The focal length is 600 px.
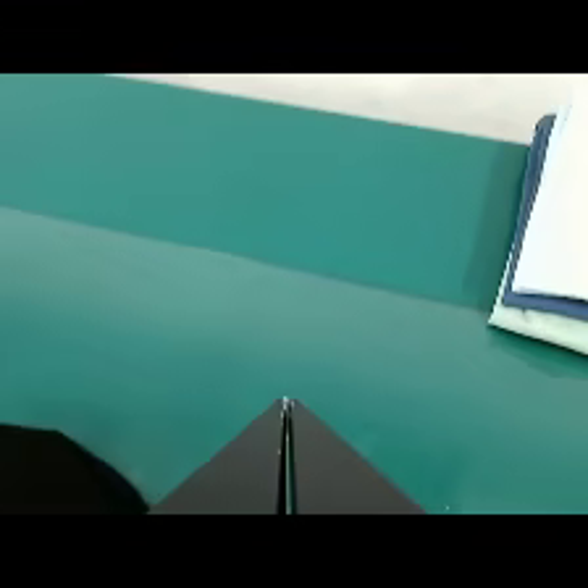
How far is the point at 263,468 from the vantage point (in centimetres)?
12.4

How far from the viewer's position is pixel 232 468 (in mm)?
122

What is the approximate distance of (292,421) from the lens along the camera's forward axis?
0.498 feet

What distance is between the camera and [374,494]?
4.29 inches

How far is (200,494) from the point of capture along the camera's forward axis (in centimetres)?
11.1

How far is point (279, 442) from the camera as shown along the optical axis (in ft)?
0.459

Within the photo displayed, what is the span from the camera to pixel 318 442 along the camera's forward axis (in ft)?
0.441

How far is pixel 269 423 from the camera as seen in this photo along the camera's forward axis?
0.150 metres

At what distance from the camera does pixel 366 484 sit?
0.114 m
